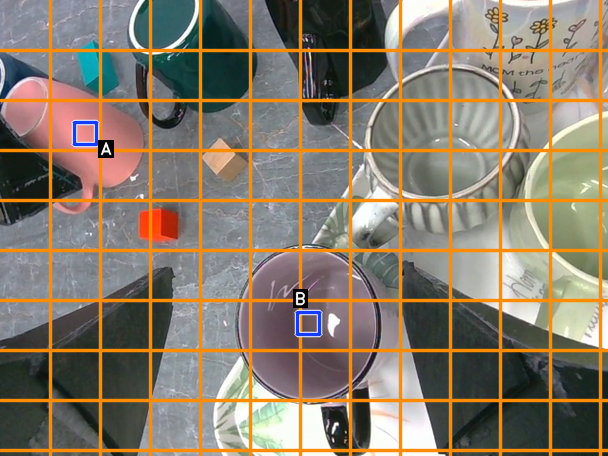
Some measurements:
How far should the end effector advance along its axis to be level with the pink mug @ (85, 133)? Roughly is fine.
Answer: 20 centimeters
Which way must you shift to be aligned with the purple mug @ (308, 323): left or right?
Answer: right
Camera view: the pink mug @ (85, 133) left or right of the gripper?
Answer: left
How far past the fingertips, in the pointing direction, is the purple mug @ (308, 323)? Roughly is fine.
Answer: 6 centimeters
